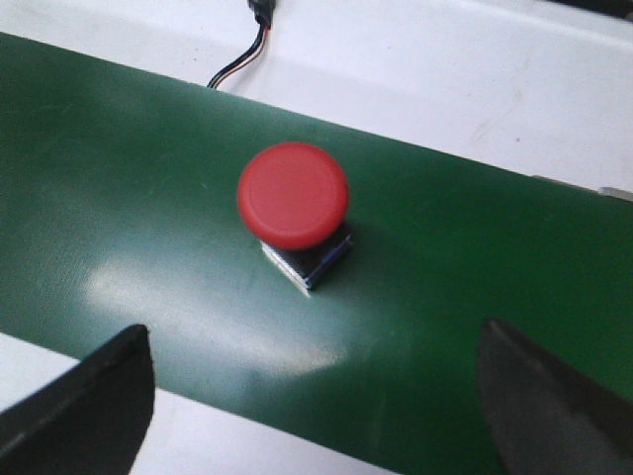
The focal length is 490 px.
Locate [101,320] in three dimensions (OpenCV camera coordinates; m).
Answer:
(-0.097, 0.043, 0.226)

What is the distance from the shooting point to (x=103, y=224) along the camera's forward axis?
9.40 inches

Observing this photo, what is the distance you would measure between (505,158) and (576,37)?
11.0 cm

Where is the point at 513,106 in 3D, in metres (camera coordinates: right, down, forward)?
(0.134, -0.080, 0.329)

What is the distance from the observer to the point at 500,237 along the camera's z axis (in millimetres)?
233

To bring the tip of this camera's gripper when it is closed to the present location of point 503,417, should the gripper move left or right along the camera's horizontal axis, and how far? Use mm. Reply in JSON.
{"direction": "right", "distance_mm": 37}

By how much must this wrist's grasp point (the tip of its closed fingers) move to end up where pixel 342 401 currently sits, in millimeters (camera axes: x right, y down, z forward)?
(10, 44, 97)

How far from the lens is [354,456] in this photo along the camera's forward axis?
20.7 cm

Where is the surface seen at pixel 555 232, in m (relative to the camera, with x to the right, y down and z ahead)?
(0.115, 0.003, 0.233)

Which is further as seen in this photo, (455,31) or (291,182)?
(455,31)

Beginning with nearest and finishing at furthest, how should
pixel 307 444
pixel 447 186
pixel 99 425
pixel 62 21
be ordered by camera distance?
pixel 99 425 < pixel 447 186 < pixel 307 444 < pixel 62 21

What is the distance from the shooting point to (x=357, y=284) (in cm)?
22.8

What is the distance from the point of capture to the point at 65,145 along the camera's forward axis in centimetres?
25.1

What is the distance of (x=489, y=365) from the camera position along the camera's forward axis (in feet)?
0.358

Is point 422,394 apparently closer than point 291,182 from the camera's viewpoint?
No

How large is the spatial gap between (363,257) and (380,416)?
0.230 feet

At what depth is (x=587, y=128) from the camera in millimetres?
323

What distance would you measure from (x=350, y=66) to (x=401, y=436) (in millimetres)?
241

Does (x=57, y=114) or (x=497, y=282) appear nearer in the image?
(x=497, y=282)

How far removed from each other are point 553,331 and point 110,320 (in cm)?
20.1

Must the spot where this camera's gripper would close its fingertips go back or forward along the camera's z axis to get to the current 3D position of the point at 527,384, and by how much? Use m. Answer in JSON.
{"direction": "back", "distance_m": 0.024}

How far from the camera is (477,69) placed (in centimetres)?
33.8

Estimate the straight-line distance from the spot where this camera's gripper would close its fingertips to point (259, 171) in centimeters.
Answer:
7.2

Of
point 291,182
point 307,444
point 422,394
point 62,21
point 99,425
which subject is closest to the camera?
point 99,425

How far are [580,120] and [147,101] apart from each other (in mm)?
272

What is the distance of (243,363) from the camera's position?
0.719 ft

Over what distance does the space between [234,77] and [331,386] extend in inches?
8.77
